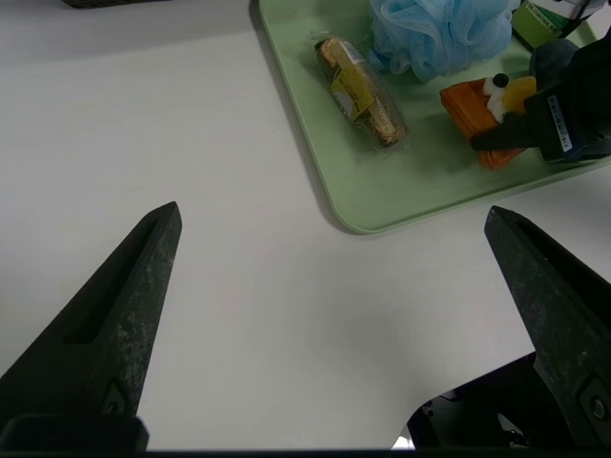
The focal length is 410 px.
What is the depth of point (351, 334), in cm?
33.3
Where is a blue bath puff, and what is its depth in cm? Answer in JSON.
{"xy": [436, 32], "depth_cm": 34.3}
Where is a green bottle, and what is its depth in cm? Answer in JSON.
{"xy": [539, 19], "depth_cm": 42.6}
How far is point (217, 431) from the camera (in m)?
0.294
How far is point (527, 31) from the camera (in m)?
0.443
